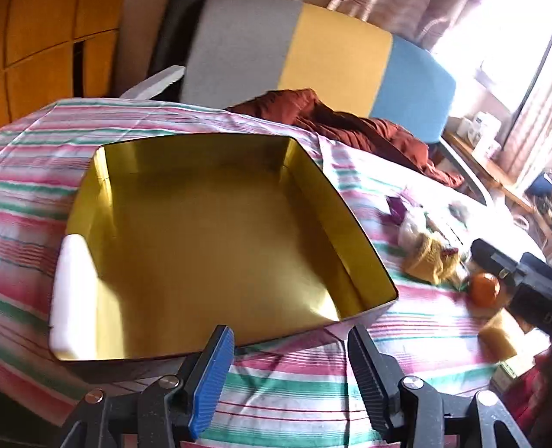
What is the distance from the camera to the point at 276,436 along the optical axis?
0.462 feet

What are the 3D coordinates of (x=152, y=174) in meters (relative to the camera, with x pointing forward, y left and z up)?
(0.323, 0.164, 0.070)

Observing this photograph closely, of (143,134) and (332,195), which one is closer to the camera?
(332,195)

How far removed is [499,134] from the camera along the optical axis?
1.179 meters

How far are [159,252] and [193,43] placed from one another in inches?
37.49

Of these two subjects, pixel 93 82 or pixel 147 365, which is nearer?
pixel 147 365

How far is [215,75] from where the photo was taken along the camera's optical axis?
2.911 ft

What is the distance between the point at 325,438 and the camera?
0.144 metres

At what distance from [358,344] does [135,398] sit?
0.087m

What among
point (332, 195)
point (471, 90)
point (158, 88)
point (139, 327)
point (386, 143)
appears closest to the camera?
point (139, 327)

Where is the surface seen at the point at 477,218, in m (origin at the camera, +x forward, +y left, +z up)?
(0.515, -0.490, 0.032)

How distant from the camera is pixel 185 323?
19.3 cm

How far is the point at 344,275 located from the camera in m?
0.257

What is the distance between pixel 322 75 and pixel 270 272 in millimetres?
894

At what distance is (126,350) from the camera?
0.163 metres

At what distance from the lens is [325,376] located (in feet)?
0.592

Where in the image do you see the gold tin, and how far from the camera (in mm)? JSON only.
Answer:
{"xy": [218, 252], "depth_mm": 252}

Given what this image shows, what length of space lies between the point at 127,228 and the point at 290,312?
0.614 ft
